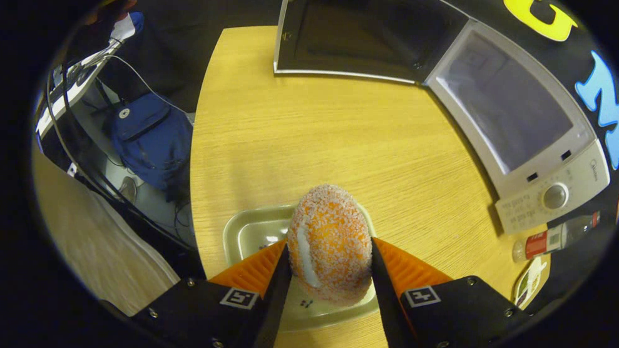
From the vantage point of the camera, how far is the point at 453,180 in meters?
0.280

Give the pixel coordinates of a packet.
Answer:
[531,280]

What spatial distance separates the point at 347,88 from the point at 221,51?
0.313m

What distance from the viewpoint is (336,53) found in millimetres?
295

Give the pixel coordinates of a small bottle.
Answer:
(560, 238)

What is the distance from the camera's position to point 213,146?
0.822ft

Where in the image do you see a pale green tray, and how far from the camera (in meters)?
(253,230), 0.215 meters

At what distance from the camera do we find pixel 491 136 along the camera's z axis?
0.931ft

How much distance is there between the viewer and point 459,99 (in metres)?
0.333

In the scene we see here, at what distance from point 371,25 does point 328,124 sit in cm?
21.4

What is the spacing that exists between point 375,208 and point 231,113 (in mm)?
256

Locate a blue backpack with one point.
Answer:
(150, 140)

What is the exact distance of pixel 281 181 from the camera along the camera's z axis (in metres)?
0.243

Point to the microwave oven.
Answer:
(516, 117)

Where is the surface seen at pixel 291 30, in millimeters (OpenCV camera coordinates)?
(-34, -247, 235)

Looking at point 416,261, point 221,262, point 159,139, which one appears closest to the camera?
point 416,261

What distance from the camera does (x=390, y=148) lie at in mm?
290

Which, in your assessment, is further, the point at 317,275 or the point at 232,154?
the point at 232,154

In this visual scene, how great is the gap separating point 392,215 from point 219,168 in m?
0.233

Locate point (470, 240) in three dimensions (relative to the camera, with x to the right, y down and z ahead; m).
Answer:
(0.255, 0.131, 0.231)

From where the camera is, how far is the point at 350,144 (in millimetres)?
282

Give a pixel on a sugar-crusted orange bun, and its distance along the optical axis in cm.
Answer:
(328, 242), 11.4 cm

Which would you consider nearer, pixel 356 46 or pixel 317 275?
pixel 317 275
